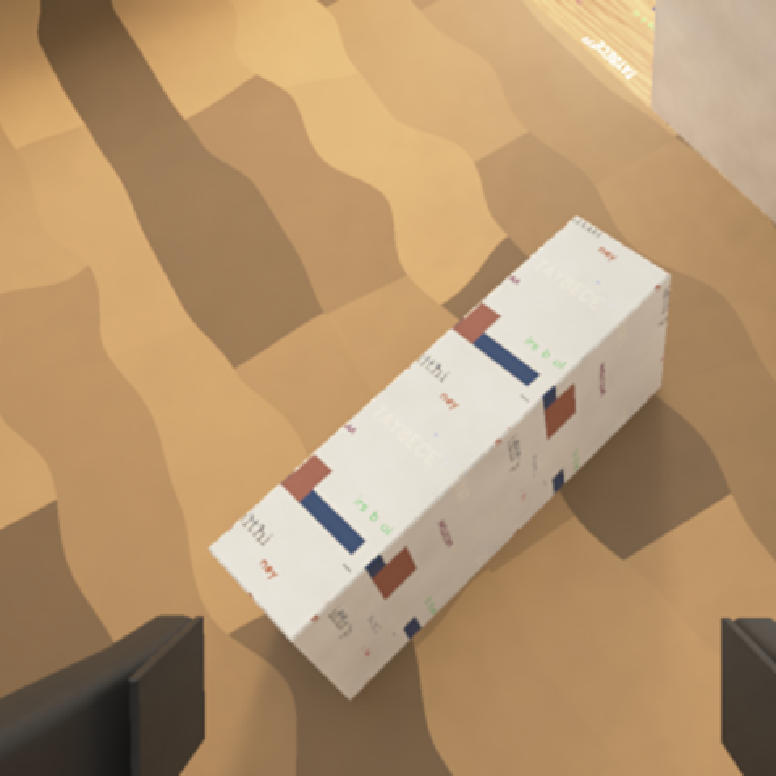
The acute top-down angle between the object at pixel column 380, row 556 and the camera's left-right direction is 43°.
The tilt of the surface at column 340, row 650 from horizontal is 90°.
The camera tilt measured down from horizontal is 57°.
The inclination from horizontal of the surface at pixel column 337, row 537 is 0°.
